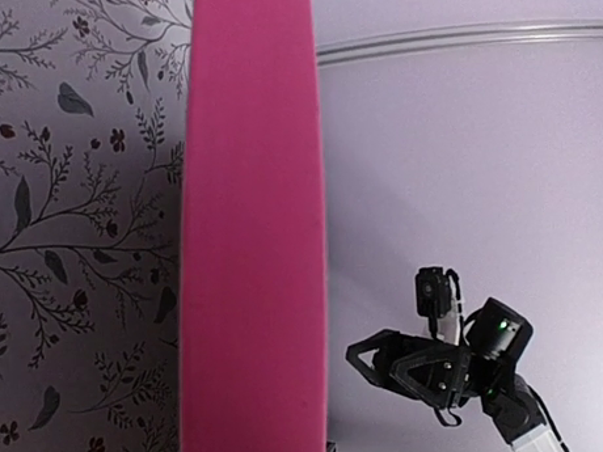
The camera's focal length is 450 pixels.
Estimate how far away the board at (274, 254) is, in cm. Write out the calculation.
Physical size: about 2.0 cm
Endpoints: (182, 254), (324, 254)
Size in the image = 324 - 182 = 142 px
Distance = focal length * physical size / size in the image = 450 * 2.0 / 142 = 6.3 cm
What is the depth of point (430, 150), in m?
0.713
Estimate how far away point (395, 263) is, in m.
0.744
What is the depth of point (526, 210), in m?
0.652
